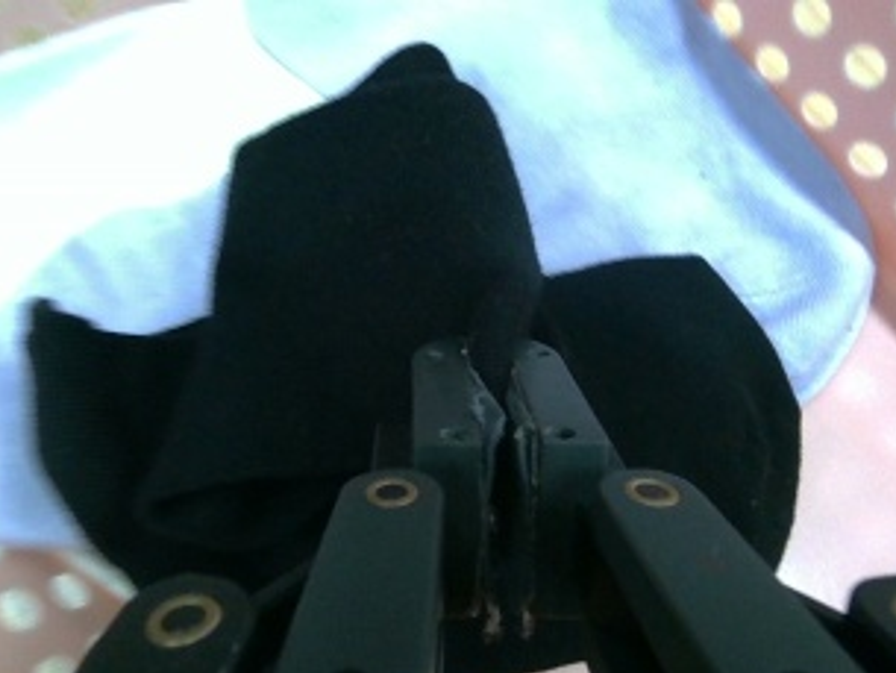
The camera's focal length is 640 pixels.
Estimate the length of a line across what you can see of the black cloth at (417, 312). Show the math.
Actual span: about 14.4 cm
Edges: (30, 333), (737, 296)
Span in the image = sqrt((737 - 30)^2 + (333 - 296)^2) = 708 px
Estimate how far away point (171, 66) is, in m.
0.172
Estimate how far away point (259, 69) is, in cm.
17.1
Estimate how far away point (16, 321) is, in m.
0.147
